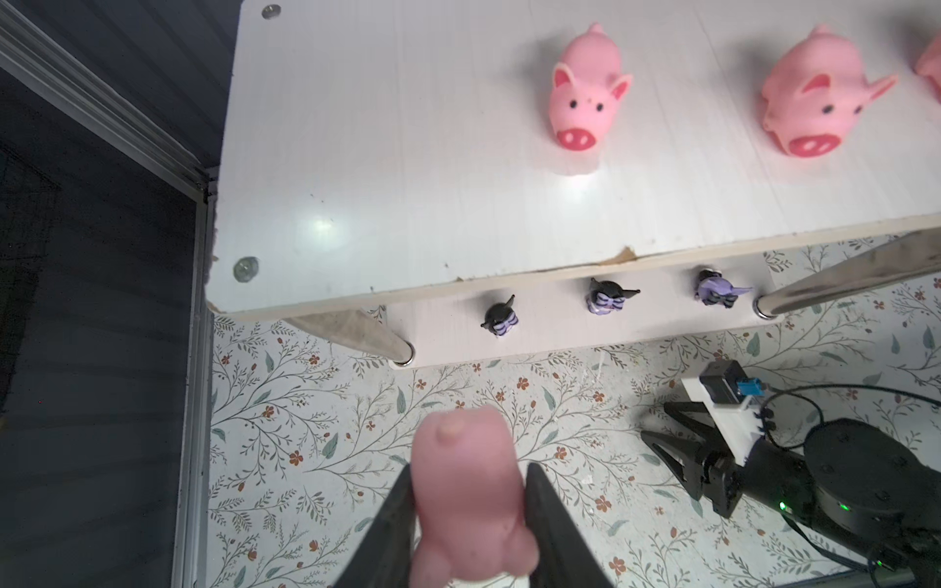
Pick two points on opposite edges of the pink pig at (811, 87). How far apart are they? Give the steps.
True size ≈ 4.0 cm
Opposite edges: (780, 59), (854, 125)
Size in the image = √((854 - 780)² + (125 - 59)²) = 99 px
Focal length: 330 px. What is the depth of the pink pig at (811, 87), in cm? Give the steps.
Distance = focal length · true size / size in the image = 330 · 4.0 / 99 = 13.3 cm
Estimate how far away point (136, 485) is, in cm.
44.3
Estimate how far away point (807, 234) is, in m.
0.144
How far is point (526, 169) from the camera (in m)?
0.160
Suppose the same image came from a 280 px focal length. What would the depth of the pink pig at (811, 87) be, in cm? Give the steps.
Distance = focal length · true size / size in the image = 280 · 4.0 / 99 = 11.3 cm
